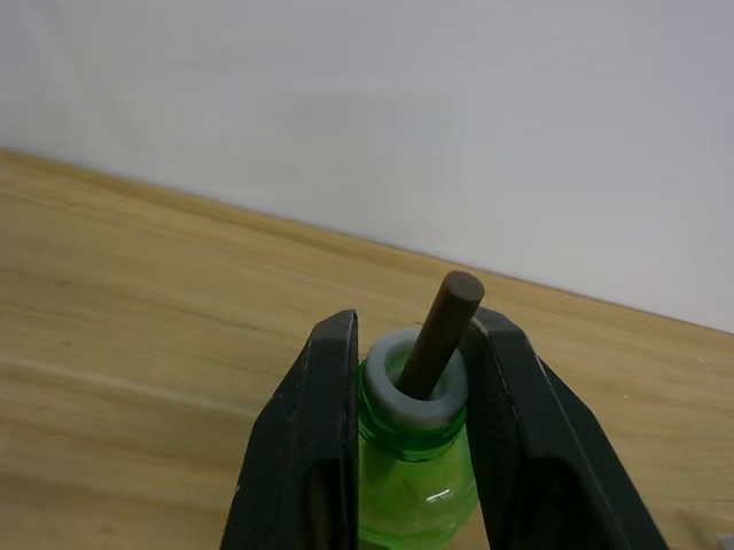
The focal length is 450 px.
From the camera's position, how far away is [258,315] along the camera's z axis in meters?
0.188

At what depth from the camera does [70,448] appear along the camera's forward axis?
0.138 metres

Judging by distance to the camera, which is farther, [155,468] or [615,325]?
[615,325]

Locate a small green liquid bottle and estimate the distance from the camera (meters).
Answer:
(421, 487), 0.091 meters

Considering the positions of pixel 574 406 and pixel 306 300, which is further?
pixel 306 300

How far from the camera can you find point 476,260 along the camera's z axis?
0.249m

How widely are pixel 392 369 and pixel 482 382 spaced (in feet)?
0.063

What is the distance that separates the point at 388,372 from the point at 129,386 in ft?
0.363

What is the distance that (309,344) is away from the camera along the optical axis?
0.080 meters

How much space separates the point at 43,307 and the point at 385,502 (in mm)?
147

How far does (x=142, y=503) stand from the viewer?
0.134 metres

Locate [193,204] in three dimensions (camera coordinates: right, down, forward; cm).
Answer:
(-8.5, -3.4, 21.9)

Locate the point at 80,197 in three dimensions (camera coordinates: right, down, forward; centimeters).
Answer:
(-13.2, -3.5, 20.6)

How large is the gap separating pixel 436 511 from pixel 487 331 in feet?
0.145

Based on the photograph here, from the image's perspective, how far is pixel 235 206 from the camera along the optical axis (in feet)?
0.731

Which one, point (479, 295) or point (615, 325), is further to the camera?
point (615, 325)

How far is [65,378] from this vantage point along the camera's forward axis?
15.0 centimetres

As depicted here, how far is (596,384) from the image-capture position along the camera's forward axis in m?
0.214
